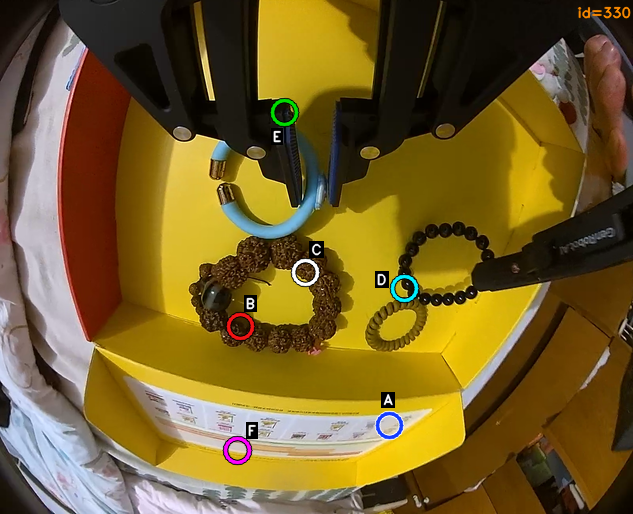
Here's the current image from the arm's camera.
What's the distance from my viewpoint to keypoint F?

Keypoint F sits 22.6 cm from the camera.

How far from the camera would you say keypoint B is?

From the lens, keypoint B is about 16.0 cm away.

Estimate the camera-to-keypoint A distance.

From the viewpoint of this photo, keypoint A is 20.2 cm away.

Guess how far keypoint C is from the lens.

Looking through the camera, keypoint C is about 13.9 cm away.

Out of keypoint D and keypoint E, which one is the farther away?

Of keypoint D and keypoint E, the camera is farther from keypoint D.

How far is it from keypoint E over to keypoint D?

The straight-line distance between keypoint E and keypoint D is 14.5 cm.

